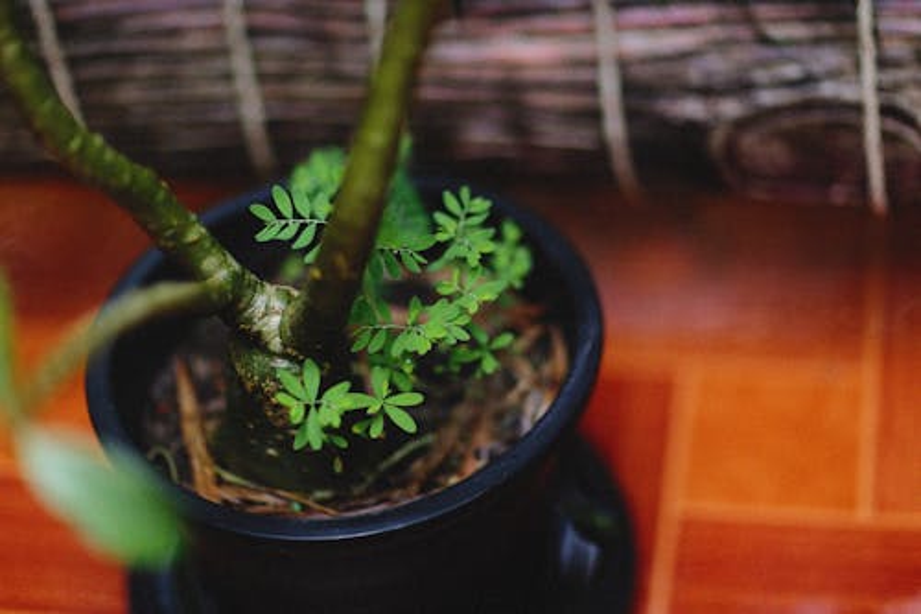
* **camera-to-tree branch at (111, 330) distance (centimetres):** 61.4
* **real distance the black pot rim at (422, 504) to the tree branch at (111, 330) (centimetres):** 16.5
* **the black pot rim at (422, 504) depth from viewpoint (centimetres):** 72.2
